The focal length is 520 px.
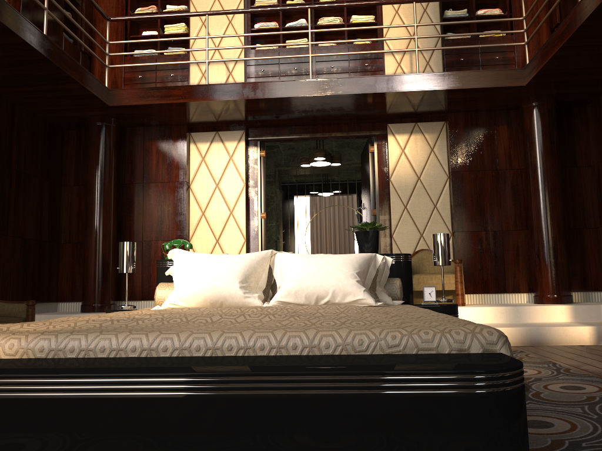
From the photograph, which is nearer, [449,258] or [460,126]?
[449,258]

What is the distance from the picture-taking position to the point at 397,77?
15.4 feet

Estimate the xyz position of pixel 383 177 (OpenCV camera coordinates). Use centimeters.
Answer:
(87, -50, 549)

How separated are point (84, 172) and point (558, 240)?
4.72 meters

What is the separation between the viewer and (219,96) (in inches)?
190

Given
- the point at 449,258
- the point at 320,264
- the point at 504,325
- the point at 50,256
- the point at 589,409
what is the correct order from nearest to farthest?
the point at 589,409
the point at 320,264
the point at 449,258
the point at 504,325
the point at 50,256

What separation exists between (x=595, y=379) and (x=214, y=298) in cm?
186

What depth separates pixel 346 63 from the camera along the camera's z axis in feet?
18.3

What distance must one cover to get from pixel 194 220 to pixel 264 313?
4.04 metres

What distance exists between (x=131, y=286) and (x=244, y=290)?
3.33 meters

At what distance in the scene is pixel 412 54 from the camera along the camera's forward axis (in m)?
5.48

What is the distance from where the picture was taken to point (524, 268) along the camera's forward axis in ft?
16.6

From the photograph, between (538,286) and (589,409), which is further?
(538,286)

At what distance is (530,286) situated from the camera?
5.02 m

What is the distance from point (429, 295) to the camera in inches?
110

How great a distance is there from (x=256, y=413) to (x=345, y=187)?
6495mm

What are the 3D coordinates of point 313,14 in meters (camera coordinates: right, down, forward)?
(0.13, -2.32, 5.75)

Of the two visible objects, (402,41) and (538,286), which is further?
(402,41)

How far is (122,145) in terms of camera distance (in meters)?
5.52

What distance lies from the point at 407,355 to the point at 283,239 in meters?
6.21

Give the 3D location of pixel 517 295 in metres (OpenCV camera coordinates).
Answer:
(2.10, 0.68, 5.05)

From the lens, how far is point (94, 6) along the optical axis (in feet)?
15.6

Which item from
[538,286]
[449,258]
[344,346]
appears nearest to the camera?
[344,346]
